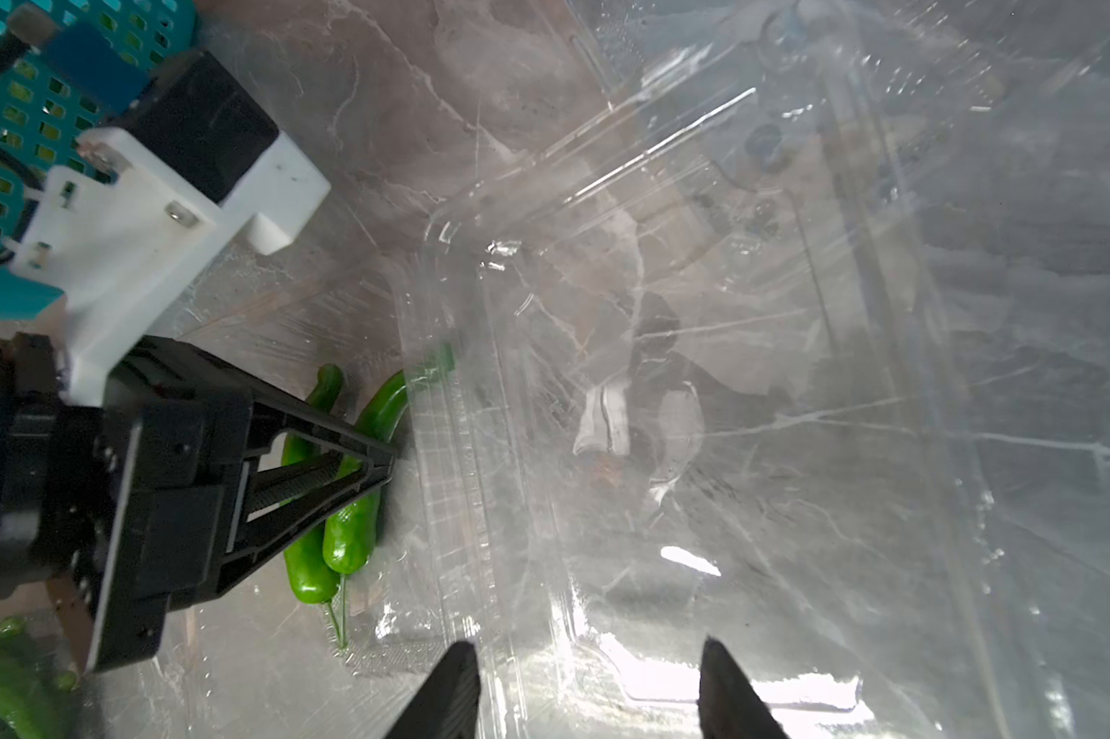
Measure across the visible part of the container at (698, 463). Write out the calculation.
Actual span ≈ 21.4 cm
Opposite edges: (424, 496), (956, 397)
Apparent span = √((956 - 424)² + (496 - 397)²) = 541 px
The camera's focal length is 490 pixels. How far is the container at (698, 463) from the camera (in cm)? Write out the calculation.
Depth = focal length × actual span / apparent span = 490 × 21.4 / 541 = 19.4 cm
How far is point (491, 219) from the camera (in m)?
0.226
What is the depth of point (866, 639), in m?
0.166
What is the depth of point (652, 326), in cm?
19.8
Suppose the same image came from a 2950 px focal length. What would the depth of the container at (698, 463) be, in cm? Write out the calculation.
Depth = focal length × actual span / apparent span = 2950 × 21.4 / 541 = 116.7 cm
